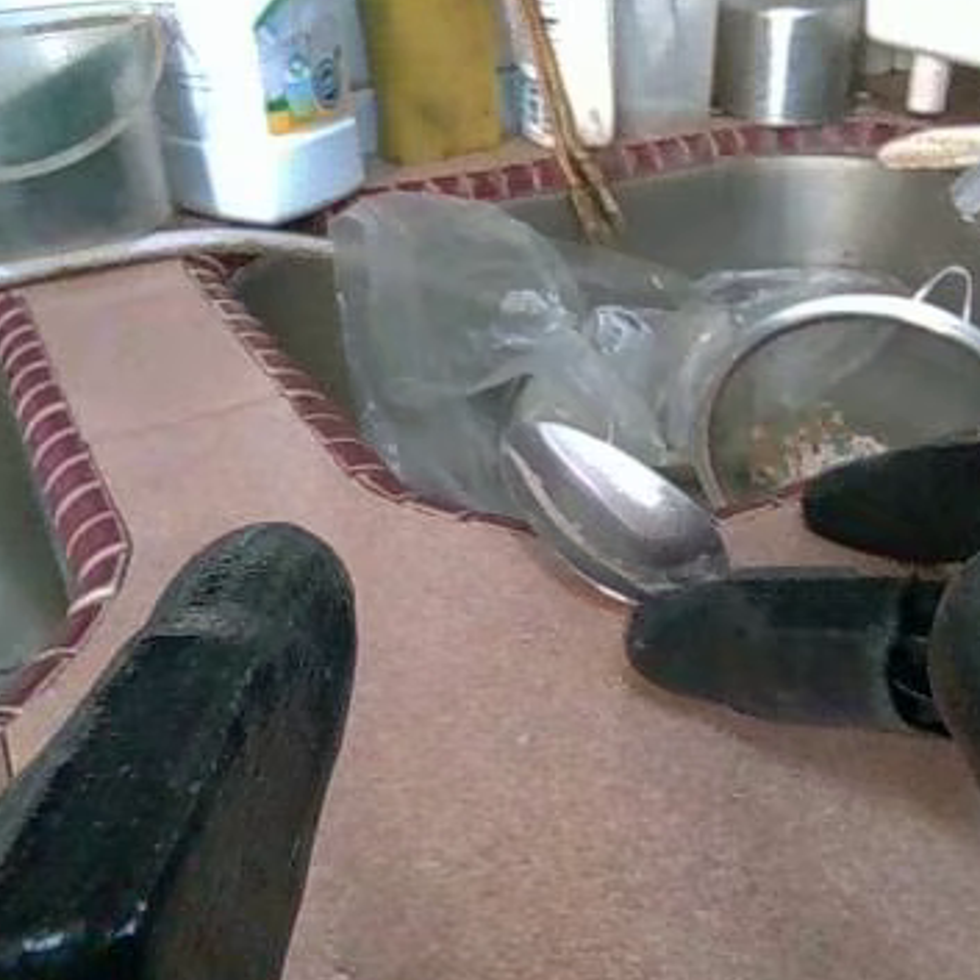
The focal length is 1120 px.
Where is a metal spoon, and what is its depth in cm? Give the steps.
Pixel: (595, 503)
Endpoints: (571, 565), (644, 463)
Size in the image = sqrt((644 - 571)**2 + (565 - 463)**2) = 125 px
Real size ~ 2.9 cm
Distance from the camera = focal length * real size / size in the image = 1120 * 2.9 / 125 = 26.0 cm
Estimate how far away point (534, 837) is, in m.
0.20
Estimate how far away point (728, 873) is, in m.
0.19
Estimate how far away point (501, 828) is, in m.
0.20
